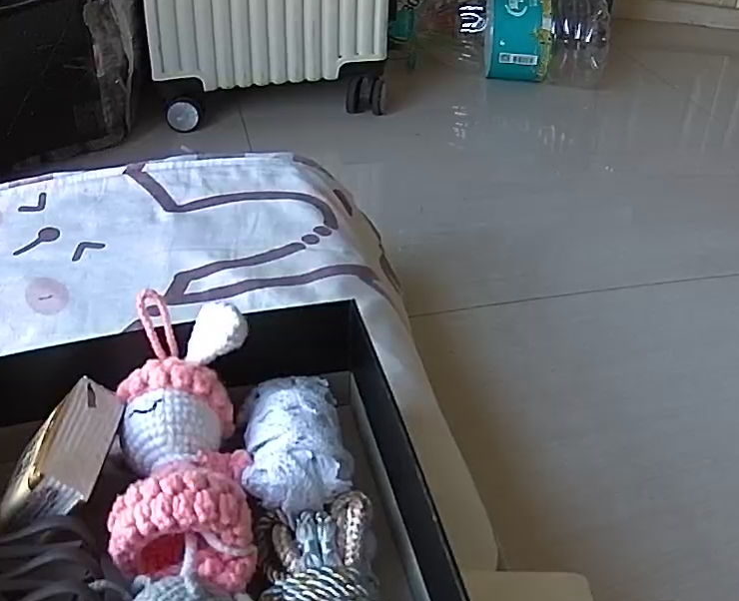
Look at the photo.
<question>Tell me the distance between the camera and the point at (122, 126). A rough figure will do.</question>
<answer>102 cm.</answer>
<question>Does the point at (142, 72) lie farther from the camera than the point at (357, 516)?</question>
<answer>Yes.</answer>
<question>Along the viewing direction, how far away is the point at (560, 470)? A rough figure will do.</question>
<answer>57 cm.</answer>
<question>Need the closer of the point at (56, 135) and the point at (292, 320) to the camera.</question>
<answer>The point at (292, 320).</answer>
<question>Camera-to-point at (707, 18) range? A rough figure will do.</question>
<answer>166 cm.</answer>
<question>Please estimate how far the point at (560, 470) lies from the point at (142, 72). A rough figure will do.</question>
<answer>84 cm.</answer>
<question>I'd like to know the distance between the point at (122, 126) and the point at (357, 516). A rough figure will do.</question>
<answer>88 cm.</answer>
